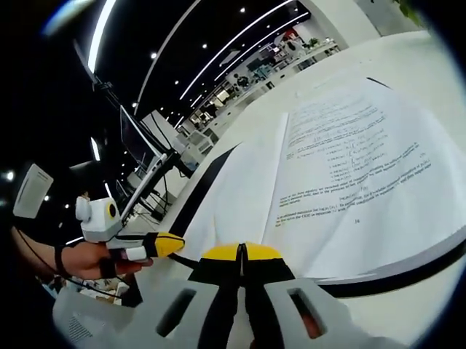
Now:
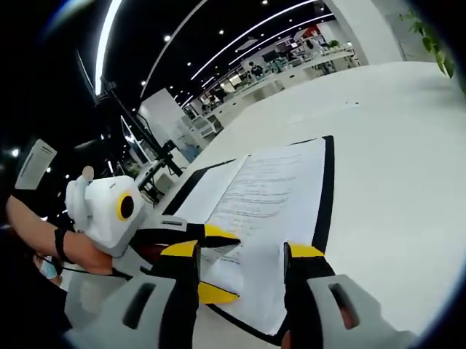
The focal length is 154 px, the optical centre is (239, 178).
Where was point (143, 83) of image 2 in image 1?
[134, 105]
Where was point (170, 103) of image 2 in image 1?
[164, 123]
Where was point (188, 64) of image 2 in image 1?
[176, 82]
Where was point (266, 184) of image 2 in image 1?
[338, 113]
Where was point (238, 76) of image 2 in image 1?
[225, 91]
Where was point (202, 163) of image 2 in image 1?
[221, 149]
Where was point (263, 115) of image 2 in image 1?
[277, 97]
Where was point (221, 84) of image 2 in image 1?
[210, 101]
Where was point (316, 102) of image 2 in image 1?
[329, 71]
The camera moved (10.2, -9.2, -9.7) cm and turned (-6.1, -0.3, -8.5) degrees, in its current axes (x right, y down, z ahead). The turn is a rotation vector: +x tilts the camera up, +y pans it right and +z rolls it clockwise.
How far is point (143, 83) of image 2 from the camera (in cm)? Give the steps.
Match in image 1: (134, 105)
Lens distortion: too large to triangulate
Depth by eye ≈ 284.6 cm
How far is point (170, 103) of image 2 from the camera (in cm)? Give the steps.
Match in image 1: (164, 123)
Lens distortion: too large to triangulate
Depth by eye ≈ 409.8 cm
